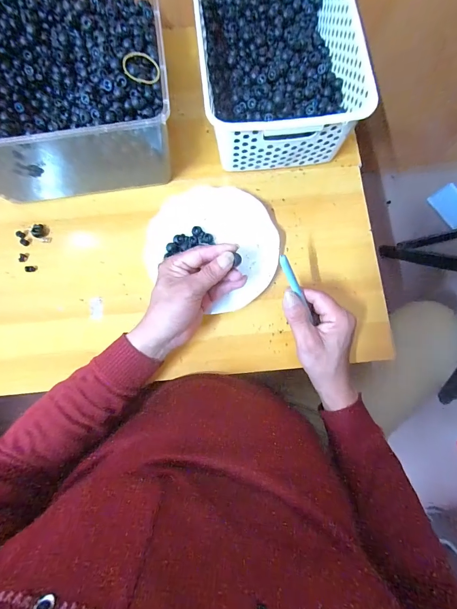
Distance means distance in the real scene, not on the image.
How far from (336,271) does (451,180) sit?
898 millimetres

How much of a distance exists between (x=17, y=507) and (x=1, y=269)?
31.8 cm

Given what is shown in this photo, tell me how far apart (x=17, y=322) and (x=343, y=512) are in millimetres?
511

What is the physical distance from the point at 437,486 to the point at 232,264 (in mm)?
1031

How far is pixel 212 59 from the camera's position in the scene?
0.449 meters

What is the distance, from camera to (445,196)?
101.2 centimetres

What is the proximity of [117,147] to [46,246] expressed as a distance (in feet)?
0.610

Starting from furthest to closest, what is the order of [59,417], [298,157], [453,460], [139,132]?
[453,460], [298,157], [139,132], [59,417]

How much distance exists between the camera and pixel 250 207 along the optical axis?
446mm

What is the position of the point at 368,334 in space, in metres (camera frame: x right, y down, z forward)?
(0.195, 0.042, 0.429)

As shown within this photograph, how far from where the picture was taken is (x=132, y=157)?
0.420 metres

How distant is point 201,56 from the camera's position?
37.9 cm

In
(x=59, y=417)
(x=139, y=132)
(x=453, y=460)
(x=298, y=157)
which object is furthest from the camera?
(x=453, y=460)

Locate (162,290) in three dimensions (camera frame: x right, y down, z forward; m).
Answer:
(-0.073, -0.015, 0.337)

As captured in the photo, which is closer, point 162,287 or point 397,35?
point 162,287

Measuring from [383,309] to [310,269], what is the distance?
0.379 feet

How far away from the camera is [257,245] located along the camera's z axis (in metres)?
0.438

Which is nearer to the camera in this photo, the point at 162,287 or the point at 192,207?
the point at 162,287

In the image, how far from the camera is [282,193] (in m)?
0.469

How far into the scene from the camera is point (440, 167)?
3.391ft

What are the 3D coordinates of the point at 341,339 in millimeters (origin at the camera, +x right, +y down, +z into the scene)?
(127, 39, 345)

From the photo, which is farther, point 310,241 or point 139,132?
point 310,241

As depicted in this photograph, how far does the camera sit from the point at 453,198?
1.011 meters
